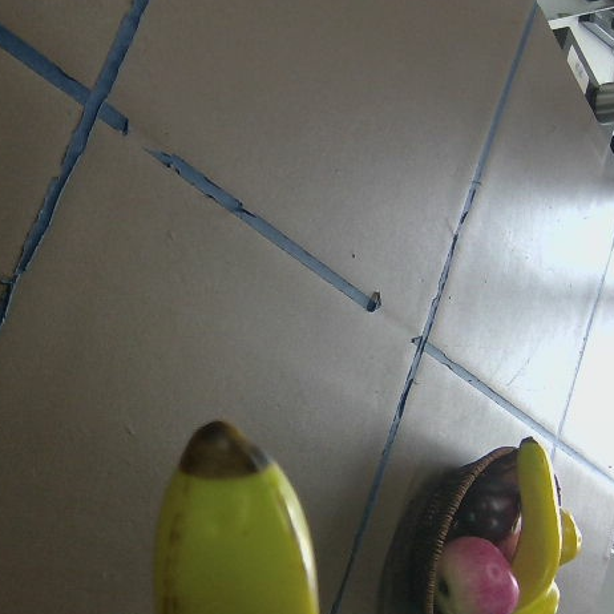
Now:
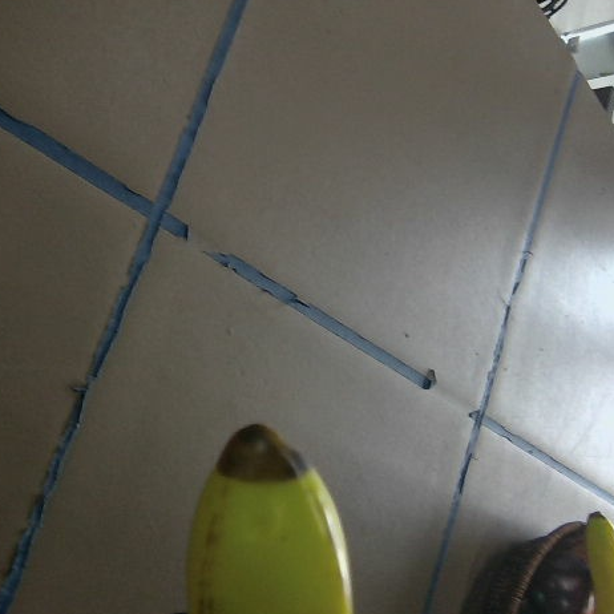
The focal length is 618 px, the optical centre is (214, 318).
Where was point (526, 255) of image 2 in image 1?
[476, 186]
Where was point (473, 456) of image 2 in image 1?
[414, 381]
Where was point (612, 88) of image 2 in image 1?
[568, 29]
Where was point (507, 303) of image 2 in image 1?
[454, 232]
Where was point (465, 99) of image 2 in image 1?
[422, 16]
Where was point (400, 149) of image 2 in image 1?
[354, 61]
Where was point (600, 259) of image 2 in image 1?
[547, 197]
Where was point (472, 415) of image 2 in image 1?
[415, 341]
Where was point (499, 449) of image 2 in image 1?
[439, 376]
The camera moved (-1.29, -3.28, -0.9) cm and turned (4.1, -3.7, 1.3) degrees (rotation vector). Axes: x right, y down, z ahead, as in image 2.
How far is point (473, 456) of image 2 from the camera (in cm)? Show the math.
Match in image 1: (414, 381)
Lens distortion: small
With the camera's turn undone = (414, 381) rotated by (-4.1, 3.7, -1.3) degrees = (463, 423)
Disparity in y = 423 - 456 = -33 px
Pixels from centre = 423 - 318 = 105 px
Depth = (focal length · move down - pixels from centre · move ahead) / disparity = (618 · (-3.28) - 105 · (-0.9)) / (-33) = (-2027.04 - (-94.5)) / (-33) = -1932.54 / (-33) = 58.6 cm
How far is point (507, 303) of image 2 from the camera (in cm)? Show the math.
Match in image 1: (454, 232)
Lens distortion: small
With the camera's turn undone = (454, 232) rotated by (-4.1, 3.7, -1.3) degrees = (498, 269)
Disparity in y = 269 - 303 = -34 px
Pixels from centre = 269 - 318 = -49 px
Depth = (focal length · move down - pixels from centre · move ahead) / disparity = (618 · (-3.28) - (-49) · (-0.9)) / (-34) = (-2027.04 - 44.1) / (-34) = -2071.14 / (-34) = 60.9 cm
